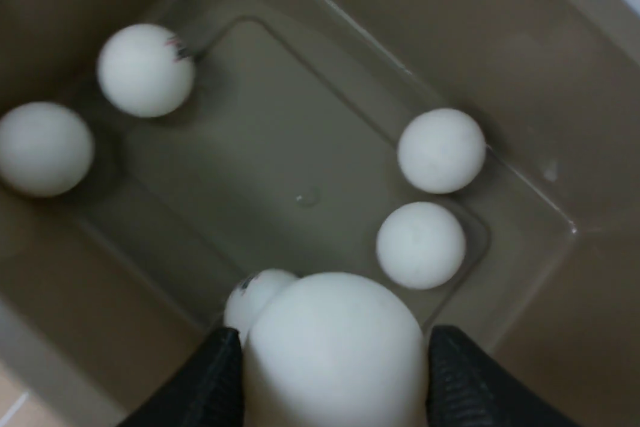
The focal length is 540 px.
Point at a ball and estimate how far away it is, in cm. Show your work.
Position in the image: (440, 148)
Edge pixels: (401, 171), (481, 131)
Size in the image = sqrt((481 - 401)**2 + (171 - 131)**2) = 89 px
True size ~ 3.9 cm
Distance from the camera = focal length * true size / size in the image = 540 * 3.9 / 89 = 23.7 cm
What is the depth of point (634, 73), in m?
0.197
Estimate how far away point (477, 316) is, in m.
0.269
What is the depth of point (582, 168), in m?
0.254
